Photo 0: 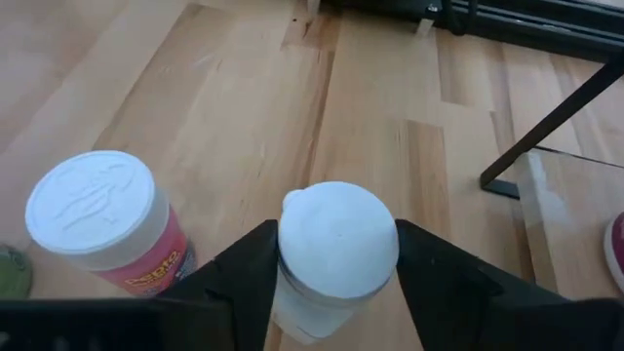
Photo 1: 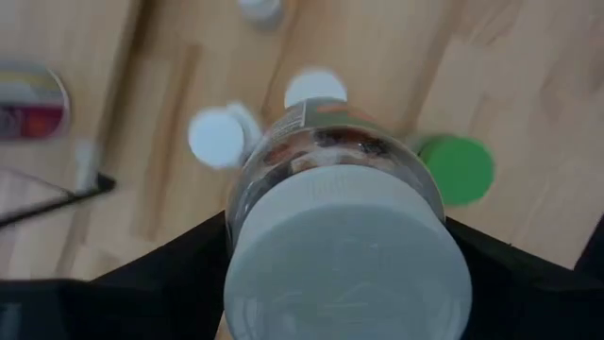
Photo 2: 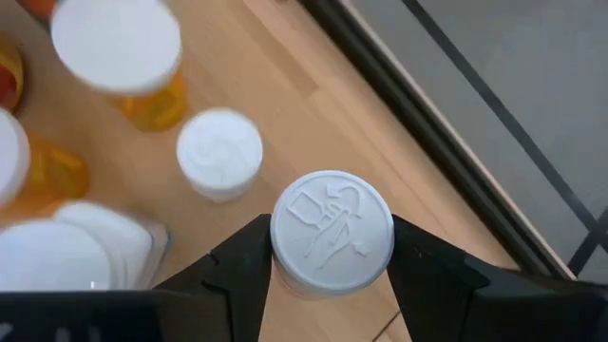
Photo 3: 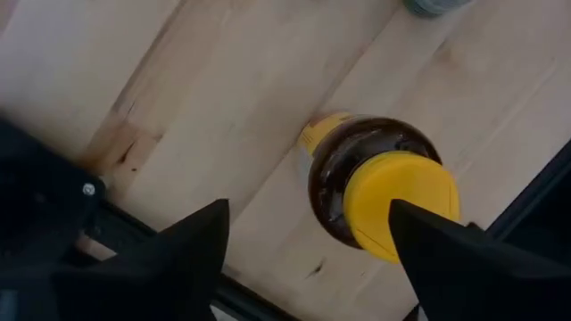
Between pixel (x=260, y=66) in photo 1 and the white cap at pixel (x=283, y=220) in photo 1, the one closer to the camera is the white cap at pixel (x=283, y=220) in photo 1.
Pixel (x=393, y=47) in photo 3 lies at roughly 0.24 m from the camera.
